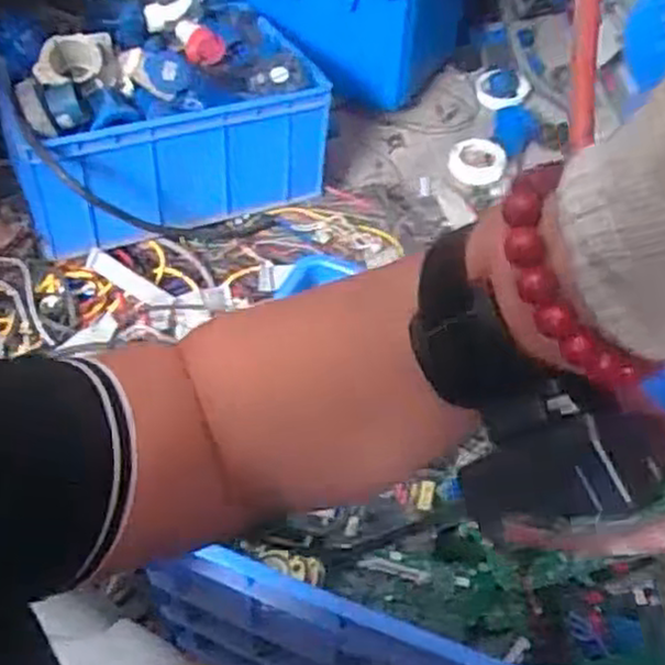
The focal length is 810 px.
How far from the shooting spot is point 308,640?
822 mm

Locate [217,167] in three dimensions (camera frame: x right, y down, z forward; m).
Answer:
(-0.199, -0.284, 1.370)

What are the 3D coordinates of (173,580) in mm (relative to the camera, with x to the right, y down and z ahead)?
(-171, 266, 861)

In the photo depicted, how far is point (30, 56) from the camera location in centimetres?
134.9

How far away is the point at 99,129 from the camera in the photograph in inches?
48.01

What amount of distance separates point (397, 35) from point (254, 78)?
1.052 ft

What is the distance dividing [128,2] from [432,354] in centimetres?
133.0

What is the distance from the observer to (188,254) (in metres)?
1.41

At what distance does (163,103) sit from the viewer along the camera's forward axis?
1.25 m

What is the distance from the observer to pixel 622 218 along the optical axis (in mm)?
211

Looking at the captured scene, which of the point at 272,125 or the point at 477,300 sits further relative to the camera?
the point at 272,125

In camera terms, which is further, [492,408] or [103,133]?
[103,133]

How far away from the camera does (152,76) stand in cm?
121.2

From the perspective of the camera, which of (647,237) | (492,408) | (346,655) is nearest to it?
(647,237)

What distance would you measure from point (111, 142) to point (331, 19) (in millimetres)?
515

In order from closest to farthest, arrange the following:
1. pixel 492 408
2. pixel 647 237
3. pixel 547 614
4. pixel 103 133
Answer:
pixel 647 237, pixel 492 408, pixel 547 614, pixel 103 133

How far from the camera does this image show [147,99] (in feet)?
4.14

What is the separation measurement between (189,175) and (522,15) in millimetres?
795

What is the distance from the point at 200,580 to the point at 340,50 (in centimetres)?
109.8

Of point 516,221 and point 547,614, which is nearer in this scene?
point 516,221

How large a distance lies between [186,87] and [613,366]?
3.618 feet

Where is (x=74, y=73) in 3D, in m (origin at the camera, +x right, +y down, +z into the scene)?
(-0.418, -0.420, 1.276)

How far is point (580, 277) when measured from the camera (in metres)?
0.23
